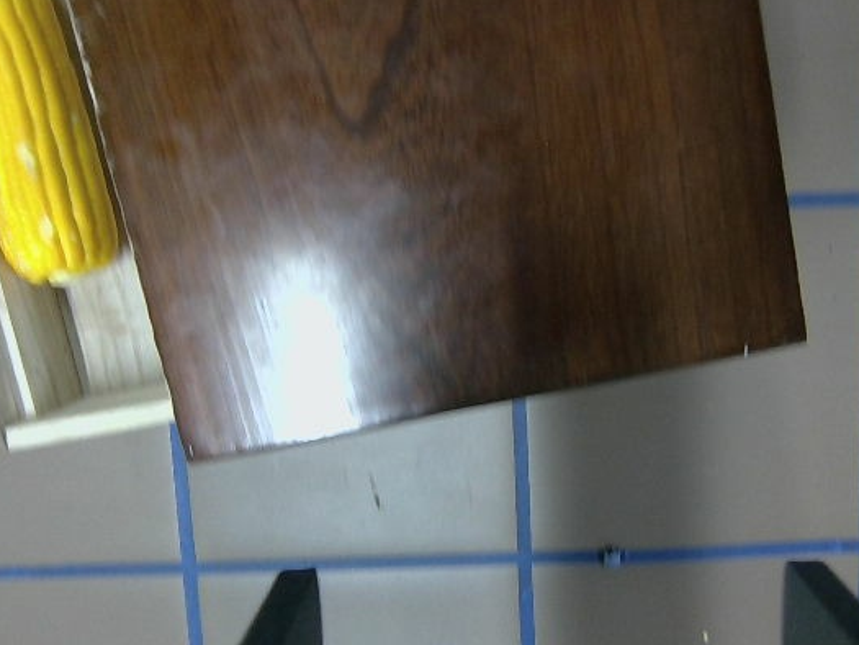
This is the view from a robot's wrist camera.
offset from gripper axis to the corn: 22.0 cm left, 12.5 cm up
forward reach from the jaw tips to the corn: 19.3 cm
